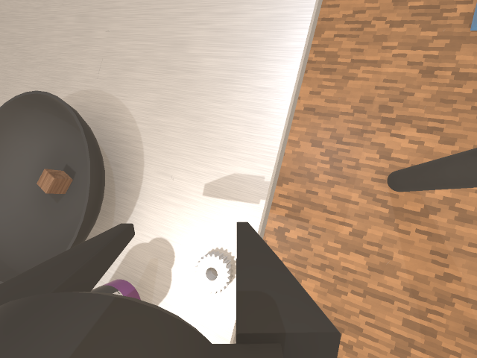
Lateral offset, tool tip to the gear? right 0.4 in
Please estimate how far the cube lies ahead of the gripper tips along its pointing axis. 3.7 in
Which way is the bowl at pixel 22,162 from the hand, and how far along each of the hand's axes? left 9.0 in, up 0.7 in, forward 5.1 in
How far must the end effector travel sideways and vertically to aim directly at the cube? left 6.4 in, up 0.1 in
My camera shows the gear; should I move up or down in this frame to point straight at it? down
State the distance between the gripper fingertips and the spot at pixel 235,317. 3.9 in
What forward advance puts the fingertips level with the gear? 1.0 in
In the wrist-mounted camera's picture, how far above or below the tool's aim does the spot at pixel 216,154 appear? up 1.4 in
